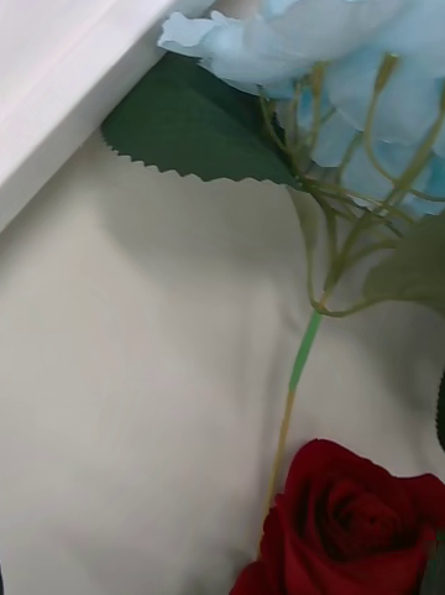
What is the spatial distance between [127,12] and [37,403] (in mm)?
146

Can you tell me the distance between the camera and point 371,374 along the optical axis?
0.22m

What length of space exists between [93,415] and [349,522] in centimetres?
11.0

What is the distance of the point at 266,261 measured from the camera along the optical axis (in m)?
0.20

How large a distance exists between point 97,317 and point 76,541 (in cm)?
9.8

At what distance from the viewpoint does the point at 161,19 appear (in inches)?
5.92

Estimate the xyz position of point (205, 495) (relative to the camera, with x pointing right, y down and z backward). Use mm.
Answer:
(-7, 87, -212)

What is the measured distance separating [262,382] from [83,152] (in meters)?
0.12

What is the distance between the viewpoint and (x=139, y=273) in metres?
0.20

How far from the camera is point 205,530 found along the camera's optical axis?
214 mm

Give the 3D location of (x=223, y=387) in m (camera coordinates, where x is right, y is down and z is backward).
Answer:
(0.000, 0.039, -0.207)

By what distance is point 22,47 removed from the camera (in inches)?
6.71

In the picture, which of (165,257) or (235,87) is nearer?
(235,87)

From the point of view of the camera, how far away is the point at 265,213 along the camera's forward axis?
20.2 centimetres

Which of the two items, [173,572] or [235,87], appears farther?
[173,572]

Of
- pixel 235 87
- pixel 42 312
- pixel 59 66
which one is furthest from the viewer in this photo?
pixel 42 312

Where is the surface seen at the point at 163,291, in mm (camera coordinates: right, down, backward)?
(-24, -2, -199)

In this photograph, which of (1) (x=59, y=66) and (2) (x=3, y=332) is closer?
(1) (x=59, y=66)

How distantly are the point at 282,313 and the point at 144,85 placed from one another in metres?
0.10

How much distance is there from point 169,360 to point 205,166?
0.09 m

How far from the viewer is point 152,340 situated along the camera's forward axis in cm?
20.0

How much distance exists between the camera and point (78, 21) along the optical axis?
17.3 cm

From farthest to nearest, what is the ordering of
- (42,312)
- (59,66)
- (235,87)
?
1. (42,312)
2. (235,87)
3. (59,66)
